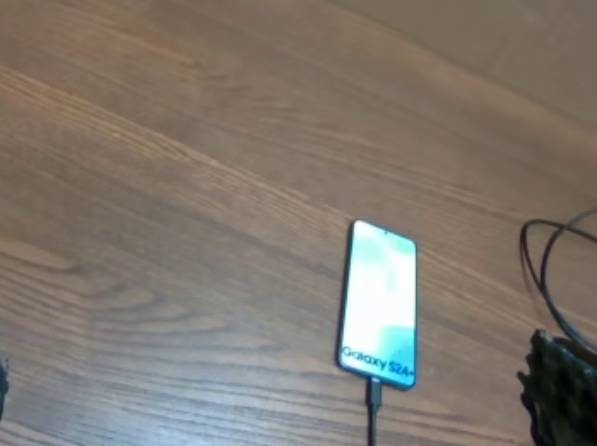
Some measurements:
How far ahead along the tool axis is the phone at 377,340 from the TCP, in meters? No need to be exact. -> 0.31
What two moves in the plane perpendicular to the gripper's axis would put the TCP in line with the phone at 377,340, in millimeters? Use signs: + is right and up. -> [96, -290]
